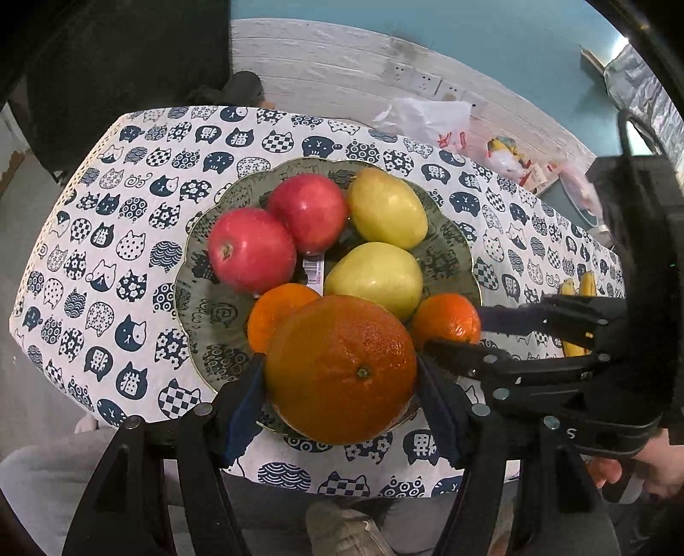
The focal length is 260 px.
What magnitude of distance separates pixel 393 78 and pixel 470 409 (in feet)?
2.821

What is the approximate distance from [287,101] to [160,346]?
0.877m

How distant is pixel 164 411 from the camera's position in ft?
0.517

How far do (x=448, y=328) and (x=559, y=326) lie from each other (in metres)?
0.079

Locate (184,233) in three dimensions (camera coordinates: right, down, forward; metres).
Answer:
(-0.167, -0.059, 0.241)

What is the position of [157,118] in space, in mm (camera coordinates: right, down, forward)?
(-283, -263, 267)

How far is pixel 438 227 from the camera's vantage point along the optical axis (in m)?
0.235

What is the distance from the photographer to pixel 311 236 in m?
0.203

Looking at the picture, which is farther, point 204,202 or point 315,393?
point 204,202

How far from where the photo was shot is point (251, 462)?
0.515 ft

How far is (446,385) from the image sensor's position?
88mm

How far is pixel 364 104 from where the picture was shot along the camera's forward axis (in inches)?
27.59

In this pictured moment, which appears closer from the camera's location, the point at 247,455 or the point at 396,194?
the point at 247,455

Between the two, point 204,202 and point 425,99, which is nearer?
point 204,202

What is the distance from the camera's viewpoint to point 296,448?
0.169m

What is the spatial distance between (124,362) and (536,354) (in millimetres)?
444

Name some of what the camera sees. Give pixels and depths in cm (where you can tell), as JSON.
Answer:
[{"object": "cat-print table", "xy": [86, 240]}, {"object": "green plate", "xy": [201, 274], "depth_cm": 22.2}, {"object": "small mandarin", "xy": [278, 312]}]

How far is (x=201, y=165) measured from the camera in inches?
10.52
